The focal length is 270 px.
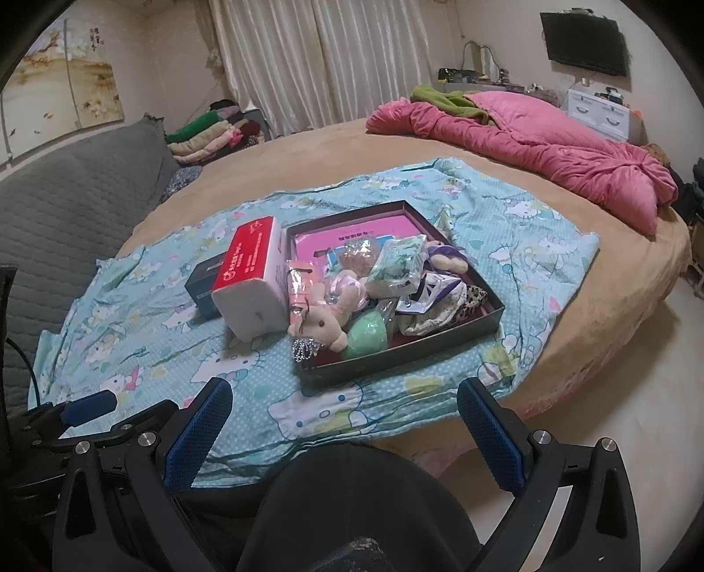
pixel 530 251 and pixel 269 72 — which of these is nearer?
pixel 530 251

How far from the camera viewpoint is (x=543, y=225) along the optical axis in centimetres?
38.4

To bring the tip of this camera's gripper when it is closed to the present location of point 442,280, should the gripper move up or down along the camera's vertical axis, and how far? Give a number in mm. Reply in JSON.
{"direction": "up", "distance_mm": 56}

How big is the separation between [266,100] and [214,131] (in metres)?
1.029

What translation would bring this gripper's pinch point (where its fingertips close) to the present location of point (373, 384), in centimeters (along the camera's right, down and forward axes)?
(2.5, 4.6, 13.1)

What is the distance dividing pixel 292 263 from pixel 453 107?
1.049 m

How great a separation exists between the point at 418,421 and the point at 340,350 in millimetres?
106

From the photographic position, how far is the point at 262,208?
66.3 centimetres

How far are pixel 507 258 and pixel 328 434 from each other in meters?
0.337

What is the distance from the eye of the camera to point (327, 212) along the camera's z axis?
0.575m

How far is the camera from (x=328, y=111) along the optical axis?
238.9cm

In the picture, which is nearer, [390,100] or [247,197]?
[247,197]

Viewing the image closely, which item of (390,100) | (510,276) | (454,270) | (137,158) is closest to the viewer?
(454,270)

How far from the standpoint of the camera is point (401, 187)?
595mm

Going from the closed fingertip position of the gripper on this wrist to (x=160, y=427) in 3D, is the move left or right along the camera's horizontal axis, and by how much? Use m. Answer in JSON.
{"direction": "left", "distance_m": 0.106}

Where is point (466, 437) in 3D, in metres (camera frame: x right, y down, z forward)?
(0.139, 0.159, 0.267)

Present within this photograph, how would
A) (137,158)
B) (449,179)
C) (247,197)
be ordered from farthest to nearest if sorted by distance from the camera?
(137,158)
(247,197)
(449,179)

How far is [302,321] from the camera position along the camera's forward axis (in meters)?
0.260

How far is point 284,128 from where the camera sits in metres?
2.397

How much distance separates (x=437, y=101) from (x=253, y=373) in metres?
1.189

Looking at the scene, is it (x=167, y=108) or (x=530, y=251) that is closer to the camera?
(x=530, y=251)

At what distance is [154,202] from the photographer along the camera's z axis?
113.4 centimetres

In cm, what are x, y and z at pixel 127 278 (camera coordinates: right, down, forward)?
(-60.3, -6.2, 56.7)

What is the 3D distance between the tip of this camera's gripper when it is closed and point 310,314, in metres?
0.135

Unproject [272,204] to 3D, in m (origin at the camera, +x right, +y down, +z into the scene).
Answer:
(-0.197, -0.253, 0.666)

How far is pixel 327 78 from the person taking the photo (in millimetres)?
2124

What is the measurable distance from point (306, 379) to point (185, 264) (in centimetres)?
44.8
